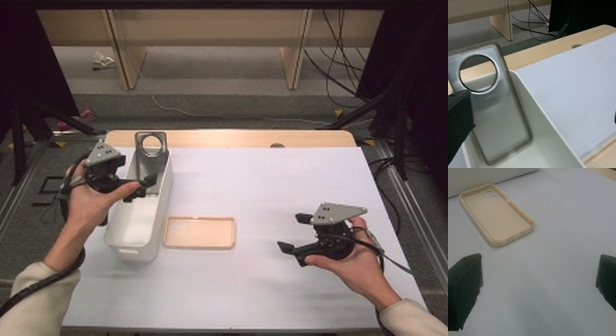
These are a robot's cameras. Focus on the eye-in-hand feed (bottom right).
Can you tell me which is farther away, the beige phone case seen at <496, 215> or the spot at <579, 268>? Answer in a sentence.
Seen from the camera, of the beige phone case seen at <496, 215> and the spot at <579, 268> the further one is the beige phone case seen at <496, 215>.
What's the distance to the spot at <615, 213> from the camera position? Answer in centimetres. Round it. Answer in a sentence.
In camera coordinates, the spot at <615, 213> has a depth of 29 centimeters.
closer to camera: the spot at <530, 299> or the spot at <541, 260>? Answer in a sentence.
Between the spot at <541, 260> and the spot at <530, 299>, the nearer to the camera turns out to be the spot at <530, 299>.
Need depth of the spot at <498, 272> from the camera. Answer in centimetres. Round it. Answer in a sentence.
The camera sees the spot at <498, 272> at a depth of 21 centimeters.
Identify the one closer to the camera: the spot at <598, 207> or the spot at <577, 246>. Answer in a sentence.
Of the spot at <577, 246> and the spot at <598, 207>, the one nearer the lens is the spot at <577, 246>.
